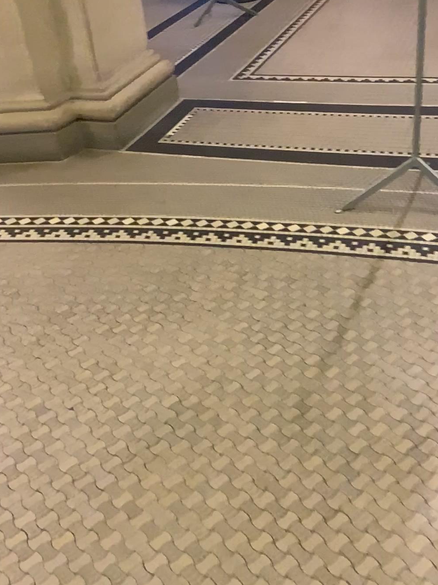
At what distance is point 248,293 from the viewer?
2.32 m

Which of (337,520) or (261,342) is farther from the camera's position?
(261,342)

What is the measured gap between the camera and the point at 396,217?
2621 millimetres

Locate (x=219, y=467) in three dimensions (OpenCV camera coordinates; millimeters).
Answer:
(0, 427, 1697)

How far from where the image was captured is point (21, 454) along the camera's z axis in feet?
5.98

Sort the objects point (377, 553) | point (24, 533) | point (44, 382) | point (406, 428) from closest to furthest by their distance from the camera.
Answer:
point (377, 553) → point (24, 533) → point (406, 428) → point (44, 382)

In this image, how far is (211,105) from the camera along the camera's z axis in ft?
12.6

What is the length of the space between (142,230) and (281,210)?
55cm

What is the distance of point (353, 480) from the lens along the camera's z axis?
1.62 meters

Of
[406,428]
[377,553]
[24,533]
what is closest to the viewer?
[377,553]

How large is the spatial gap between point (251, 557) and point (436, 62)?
135 inches

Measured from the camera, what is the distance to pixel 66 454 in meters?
1.80

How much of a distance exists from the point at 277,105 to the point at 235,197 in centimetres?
107

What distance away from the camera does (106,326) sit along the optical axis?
2248mm

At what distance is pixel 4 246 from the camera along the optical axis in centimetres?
278

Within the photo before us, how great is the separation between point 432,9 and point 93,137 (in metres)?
2.90

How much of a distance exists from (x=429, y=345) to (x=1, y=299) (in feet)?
4.74

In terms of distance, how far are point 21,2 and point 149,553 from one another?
2.53m

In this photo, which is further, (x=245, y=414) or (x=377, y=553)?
(x=245, y=414)

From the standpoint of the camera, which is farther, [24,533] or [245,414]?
[245,414]

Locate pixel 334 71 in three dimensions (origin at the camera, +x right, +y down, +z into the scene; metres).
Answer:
(0.68, -1.30, 4.12)

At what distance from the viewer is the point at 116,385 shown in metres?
2.00

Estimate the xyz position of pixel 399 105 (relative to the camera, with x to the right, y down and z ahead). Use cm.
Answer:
(94, -98, 362)
